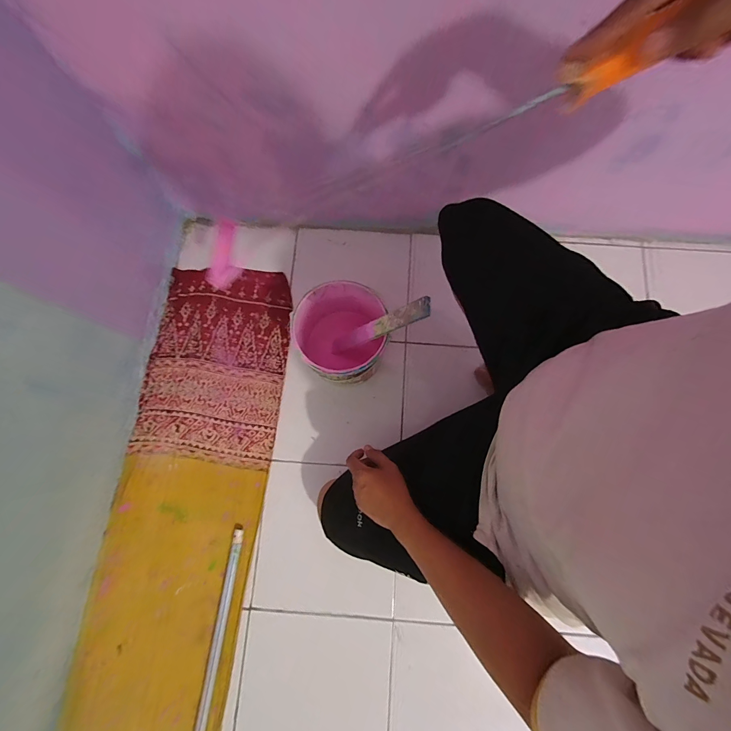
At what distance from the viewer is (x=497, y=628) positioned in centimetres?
38.6

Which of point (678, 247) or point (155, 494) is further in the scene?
point (678, 247)

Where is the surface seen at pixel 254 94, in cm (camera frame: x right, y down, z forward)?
(-18.8, -46.1, 56.6)

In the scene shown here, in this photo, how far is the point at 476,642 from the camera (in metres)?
0.38

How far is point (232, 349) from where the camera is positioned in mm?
813

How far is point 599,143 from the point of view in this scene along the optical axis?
61.7 cm

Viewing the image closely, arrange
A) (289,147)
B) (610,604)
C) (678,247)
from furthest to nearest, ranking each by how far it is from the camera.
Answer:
(678,247) > (289,147) > (610,604)

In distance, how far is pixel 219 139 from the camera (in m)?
0.64

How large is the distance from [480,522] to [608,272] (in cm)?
77.1

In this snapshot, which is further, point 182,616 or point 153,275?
point 153,275

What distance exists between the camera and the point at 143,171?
0.69 metres

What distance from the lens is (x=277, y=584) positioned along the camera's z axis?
0.70m

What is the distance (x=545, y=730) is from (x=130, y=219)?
100.2 centimetres

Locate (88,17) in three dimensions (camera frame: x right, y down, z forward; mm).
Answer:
(-392, -492, 470)

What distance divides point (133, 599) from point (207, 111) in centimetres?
97.6

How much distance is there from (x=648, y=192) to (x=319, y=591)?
111.9 centimetres

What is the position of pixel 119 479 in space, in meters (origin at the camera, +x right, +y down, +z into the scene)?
(-0.554, 0.257, 0.750)

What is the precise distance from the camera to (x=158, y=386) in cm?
79.1

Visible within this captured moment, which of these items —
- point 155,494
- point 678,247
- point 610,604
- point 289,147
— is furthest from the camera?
point 678,247

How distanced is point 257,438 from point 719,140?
1.08 metres

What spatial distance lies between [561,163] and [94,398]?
1035 mm

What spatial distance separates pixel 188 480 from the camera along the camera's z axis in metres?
0.75

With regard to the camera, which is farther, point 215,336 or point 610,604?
point 215,336
